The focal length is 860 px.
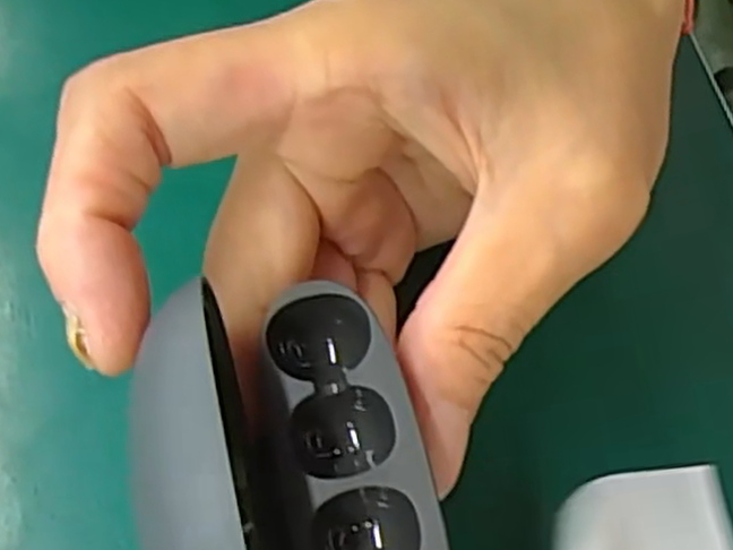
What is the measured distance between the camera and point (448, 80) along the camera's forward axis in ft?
0.475

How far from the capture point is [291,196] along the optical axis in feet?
0.506

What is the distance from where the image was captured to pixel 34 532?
0.180 m

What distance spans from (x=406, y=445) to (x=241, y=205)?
0.051m

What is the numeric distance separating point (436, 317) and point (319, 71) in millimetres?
46

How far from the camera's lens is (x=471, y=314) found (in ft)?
0.485

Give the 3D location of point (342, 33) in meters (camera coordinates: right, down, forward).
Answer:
(-0.004, -0.039, 0.139)

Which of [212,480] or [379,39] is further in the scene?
[379,39]

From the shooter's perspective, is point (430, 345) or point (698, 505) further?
point (698, 505)

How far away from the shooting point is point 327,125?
0.474 ft

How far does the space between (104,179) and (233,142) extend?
0.073ft

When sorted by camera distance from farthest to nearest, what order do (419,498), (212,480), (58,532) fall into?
1. (58,532)
2. (419,498)
3. (212,480)

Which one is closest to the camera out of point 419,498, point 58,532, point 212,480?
point 212,480

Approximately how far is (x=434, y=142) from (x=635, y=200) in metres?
0.036

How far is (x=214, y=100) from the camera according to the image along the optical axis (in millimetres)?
135

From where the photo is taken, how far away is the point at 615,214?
0.145 meters

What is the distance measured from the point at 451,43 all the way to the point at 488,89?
0.034 ft

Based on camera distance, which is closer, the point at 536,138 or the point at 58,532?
the point at 536,138

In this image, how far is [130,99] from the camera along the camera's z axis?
13.0 cm

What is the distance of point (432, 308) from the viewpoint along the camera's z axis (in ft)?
0.493

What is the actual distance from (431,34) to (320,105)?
0.073 ft

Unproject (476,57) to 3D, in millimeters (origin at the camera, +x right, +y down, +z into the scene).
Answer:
(19, -37, 147)

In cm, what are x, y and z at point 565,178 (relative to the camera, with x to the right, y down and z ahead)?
(3.3, -1.6, 14.5)
